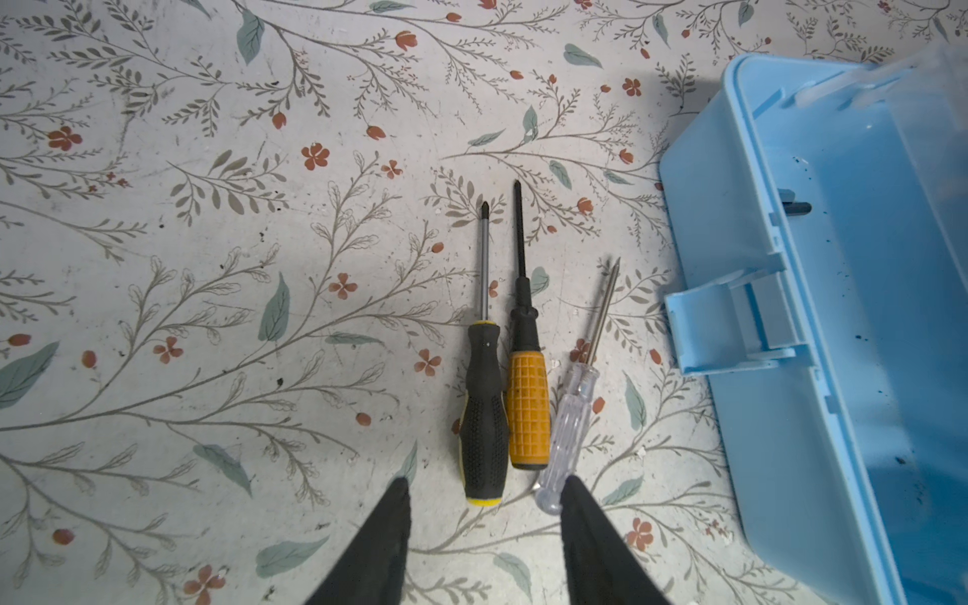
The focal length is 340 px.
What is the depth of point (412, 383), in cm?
18.6
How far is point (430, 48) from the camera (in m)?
0.24
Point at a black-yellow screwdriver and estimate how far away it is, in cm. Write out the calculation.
Pixel: (482, 421)
Opposite edges: (484, 202), (484, 505)
Size in the image = 505 - 202 = 303 px
Real size ≈ 15.7 cm
Depth = focal length × real size / size in the image = 340 × 15.7 / 303 = 17.6 cm
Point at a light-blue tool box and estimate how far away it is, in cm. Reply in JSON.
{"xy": [872, 305], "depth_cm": 24.1}
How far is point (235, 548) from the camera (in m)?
0.16
